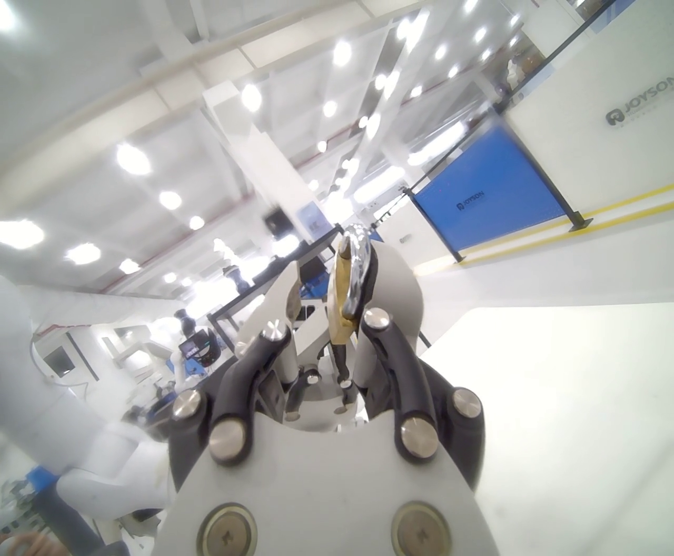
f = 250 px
By my estimate, the spot at pixel x=274, y=97 is 3.65 meters from the camera.
By my estimate, the spot at pixel x=584, y=504 is 0.20 meters from the camera.
By my estimate, the spot at pixel x=235, y=17 is 2.78 meters from the camera.
By my estimate, the spot at pixel x=511, y=521 is 0.23 meters from the camera.
By my estimate, the spot at pixel x=116, y=218 is 3.86 meters from the camera.
By my estimate, the spot at pixel x=563, y=516 is 0.20 meters from the camera.
From the viewpoint of this photo, the spot at pixel x=458, y=248 is 3.30 meters away.
The spot at pixel x=274, y=97 and the spot at pixel x=584, y=504 are 4.56 meters apart.
